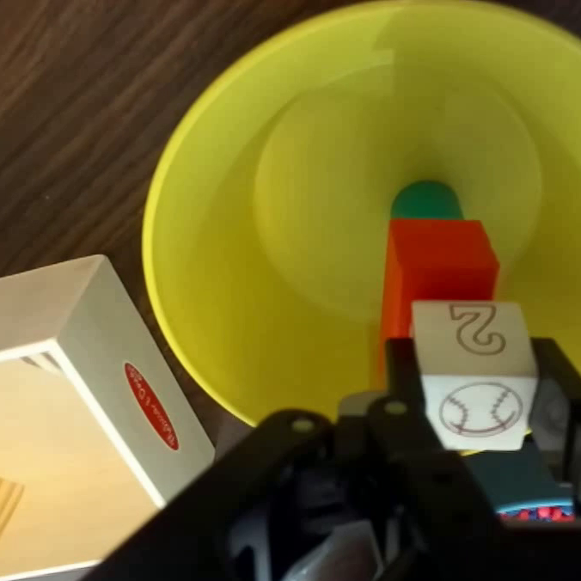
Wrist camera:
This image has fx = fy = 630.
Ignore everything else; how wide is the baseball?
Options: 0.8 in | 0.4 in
0.8 in
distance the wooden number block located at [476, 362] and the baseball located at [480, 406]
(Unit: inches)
0.4 in
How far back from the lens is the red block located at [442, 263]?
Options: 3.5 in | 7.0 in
7.0 in
